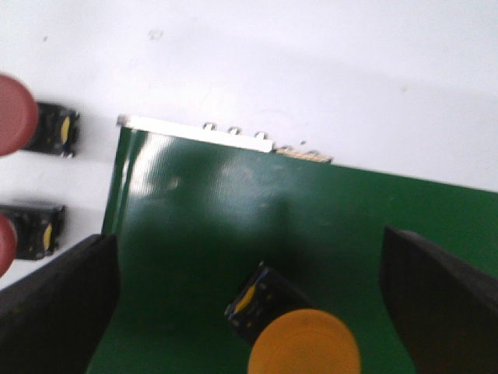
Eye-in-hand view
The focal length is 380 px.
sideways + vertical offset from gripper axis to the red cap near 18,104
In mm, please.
left by 106 millimeters; up by 38 millimeters
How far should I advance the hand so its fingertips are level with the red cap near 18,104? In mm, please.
83 millimeters
